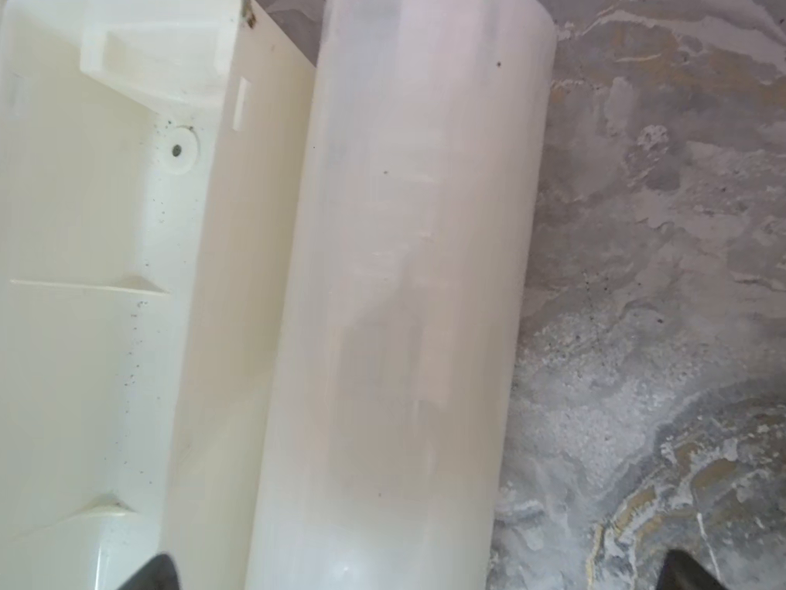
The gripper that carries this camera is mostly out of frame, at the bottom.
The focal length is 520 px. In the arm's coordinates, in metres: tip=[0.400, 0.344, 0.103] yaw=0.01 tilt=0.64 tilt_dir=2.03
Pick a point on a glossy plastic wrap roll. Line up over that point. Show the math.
Glossy plastic wrap roll: pixel (367, 564)
Spot straight below the gripper: (472, 521)
Gap right in the picture ≈ -0.022 m
Gap up in the picture ≈ -0.008 m
Picture right, in the arm's axes = (cos(yaw), sin(yaw)) = (cos(0.01), sin(0.01)) = (1.000, 0.010)
Picture up, in the arm's axes = (-sin(yaw), cos(yaw)) = (-0.010, 1.000)
Move = gap right × picture right + gap up × picture up = -0.022 × (1.000, 0.010) + (-0.008) × (-0.010, 1.000) = (-0.022, -0.008) m
Goal = tip + move = (0.400, 0.344) + (-0.022, -0.008) = (0.378, 0.336) m
Length of the move = √((-0.022)² + (-0.008)²) = 0.023 m
Lined up already (within 0.02 m)? 0.023 ≥ 0.02, so no
